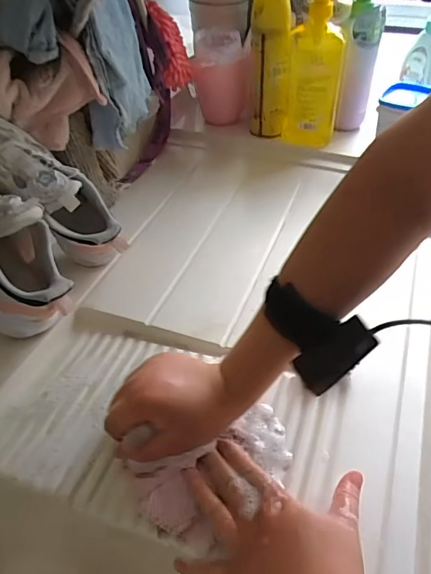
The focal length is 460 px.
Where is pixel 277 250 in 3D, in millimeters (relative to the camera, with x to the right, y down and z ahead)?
(83, -49, 612)

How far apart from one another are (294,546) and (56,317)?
0.347m

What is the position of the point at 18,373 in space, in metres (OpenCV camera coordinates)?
(-0.216, 0.095, 0.507)

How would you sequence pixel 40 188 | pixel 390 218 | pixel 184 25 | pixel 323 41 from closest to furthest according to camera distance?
1. pixel 390 218
2. pixel 40 188
3. pixel 323 41
4. pixel 184 25

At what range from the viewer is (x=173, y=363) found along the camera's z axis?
43.7cm

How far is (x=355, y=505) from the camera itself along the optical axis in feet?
1.195

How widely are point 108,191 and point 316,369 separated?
1.519 feet

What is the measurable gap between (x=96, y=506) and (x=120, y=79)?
0.495 meters

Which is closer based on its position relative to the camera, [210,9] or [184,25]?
[210,9]

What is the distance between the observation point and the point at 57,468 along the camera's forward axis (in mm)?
439

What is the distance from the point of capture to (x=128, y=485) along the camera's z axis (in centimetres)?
40.9

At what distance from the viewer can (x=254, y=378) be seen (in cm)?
40.1

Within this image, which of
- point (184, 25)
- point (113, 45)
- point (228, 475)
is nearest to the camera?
point (228, 475)

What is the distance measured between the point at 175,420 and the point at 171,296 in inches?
8.22

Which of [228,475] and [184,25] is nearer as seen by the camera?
[228,475]

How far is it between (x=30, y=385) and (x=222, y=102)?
2.017 ft

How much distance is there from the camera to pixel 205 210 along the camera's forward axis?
2.453 ft

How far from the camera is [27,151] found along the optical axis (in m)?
0.546

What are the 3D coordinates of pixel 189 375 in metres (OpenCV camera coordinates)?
(-0.024, 0.083, 0.426)

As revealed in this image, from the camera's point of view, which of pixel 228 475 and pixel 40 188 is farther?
pixel 40 188

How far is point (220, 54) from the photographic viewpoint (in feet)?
2.511

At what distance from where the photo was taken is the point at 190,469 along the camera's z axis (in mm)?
408

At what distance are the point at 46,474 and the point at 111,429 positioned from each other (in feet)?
0.300
